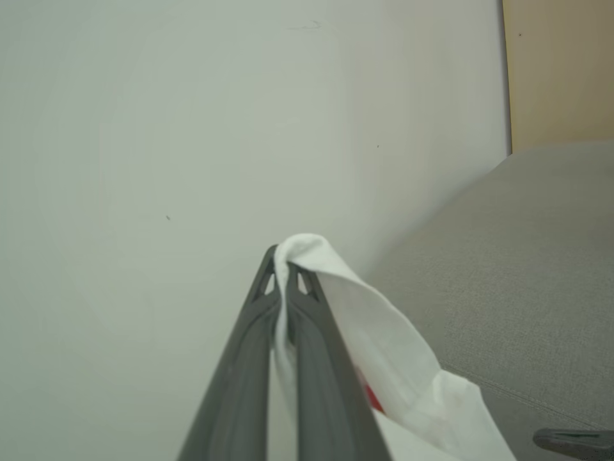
lens-to-spot at pixel (34, 378) distance (millimeters) ... 379
the spot at pixel (292, 132) depth from viewpoint (millimeters) ... 649
distance camera to the spot at pixel (563, 244) (millimeters) ... 559
spatial distance the spot at pixel (552, 89) to the spot at pixel (162, 374) (millimeters) ... 1402
viewer distance to the spot at pixel (552, 89) (millimeters) ... 1068
distance between the spot at pixel (292, 132) and the spot at pixel (54, 281) (millimeters) ... 493
range to the spot at pixel (212, 87) (millimeters) ... 524
